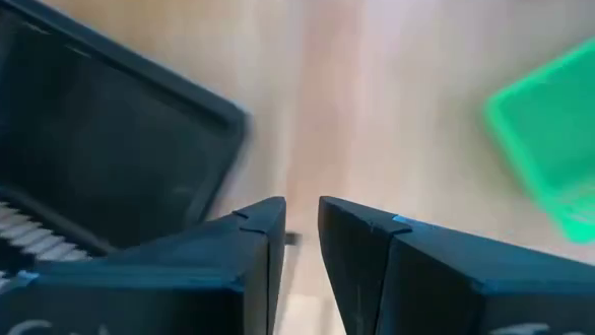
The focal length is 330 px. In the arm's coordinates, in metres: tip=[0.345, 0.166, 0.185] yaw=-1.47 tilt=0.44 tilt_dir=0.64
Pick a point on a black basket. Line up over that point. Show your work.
Black basket: at (78, 152)
Going straight down, the gripper lands at: (334, 181)
Error right in the image ≈ -0.248 m
Error up in the image ≈ 0.027 m
Image right, in the arm's axes = (cos(yaw), sin(yaw)) = (cos(-1.47), sin(-1.47)) = (0.101, -0.995)
Image up, in the arm's axes = (-sin(yaw), cos(yaw)) = (0.995, 0.101)
Move = error right × image right + error up × image up = -0.248 × (0.101, -0.995) + 0.027 × (0.995, 0.101) = (0.002, 0.249) m
Target = tip + move = (0.345, 0.166) + (0.002, 0.249) = (0.347, 0.415) m
Length of the move = √(0.002² + 0.249²) = 0.249 m
Lined up before moving (within 0.02 m)? 0.249 ≥ 0.02, so no
